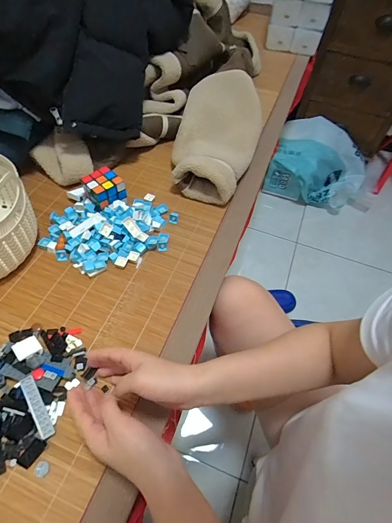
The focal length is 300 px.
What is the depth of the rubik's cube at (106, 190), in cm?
58.4
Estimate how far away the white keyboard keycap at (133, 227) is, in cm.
54.1
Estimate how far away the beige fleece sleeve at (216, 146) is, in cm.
68.1
